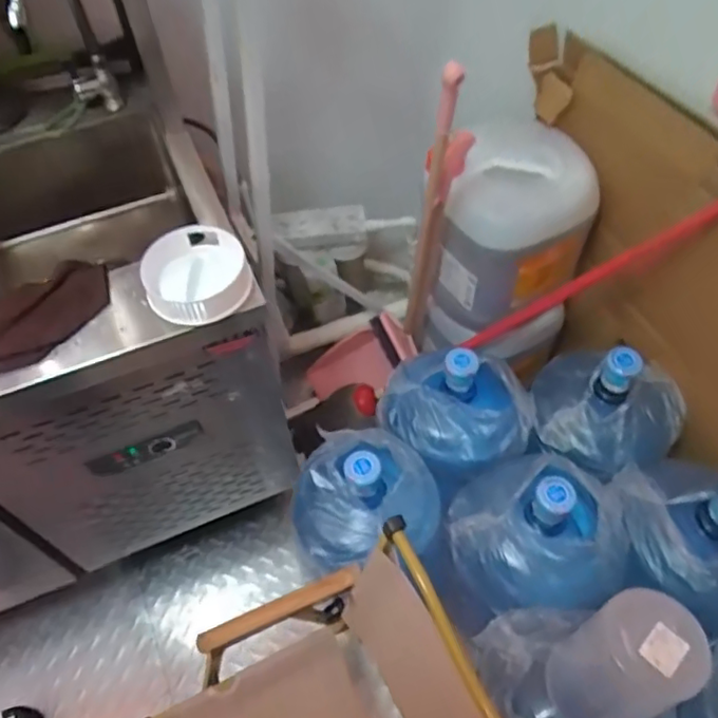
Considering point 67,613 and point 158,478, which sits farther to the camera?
point 67,613

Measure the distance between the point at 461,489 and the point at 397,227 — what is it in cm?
72.5

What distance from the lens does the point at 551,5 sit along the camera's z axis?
1228 mm

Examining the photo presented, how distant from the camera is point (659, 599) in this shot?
74.9 centimetres

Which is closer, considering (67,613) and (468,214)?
(468,214)

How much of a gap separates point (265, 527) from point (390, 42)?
3.428 feet

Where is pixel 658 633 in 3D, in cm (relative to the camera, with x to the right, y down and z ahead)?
(34.0, 31.1, 72.1)

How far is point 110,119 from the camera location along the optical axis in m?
1.03

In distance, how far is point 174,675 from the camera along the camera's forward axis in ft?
4.06

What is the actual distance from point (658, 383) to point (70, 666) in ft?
4.11

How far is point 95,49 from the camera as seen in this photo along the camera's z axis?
0.98 m

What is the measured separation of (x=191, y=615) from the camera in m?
1.32

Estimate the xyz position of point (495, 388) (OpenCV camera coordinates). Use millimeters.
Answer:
(240, 51, 1116)

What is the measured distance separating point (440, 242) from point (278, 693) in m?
0.80

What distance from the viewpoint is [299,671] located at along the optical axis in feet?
3.40

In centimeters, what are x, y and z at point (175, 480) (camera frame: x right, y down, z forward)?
(-31.5, 20.9, 109.0)

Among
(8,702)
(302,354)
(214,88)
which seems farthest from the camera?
(302,354)

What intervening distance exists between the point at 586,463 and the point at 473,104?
819 mm

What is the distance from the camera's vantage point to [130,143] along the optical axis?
1.12 m

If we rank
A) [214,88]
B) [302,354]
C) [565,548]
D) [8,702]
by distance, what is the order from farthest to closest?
[302,354] > [8,702] > [214,88] > [565,548]

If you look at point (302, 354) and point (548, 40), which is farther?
point (302, 354)

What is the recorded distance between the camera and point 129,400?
2.873 feet

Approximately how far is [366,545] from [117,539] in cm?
47.6
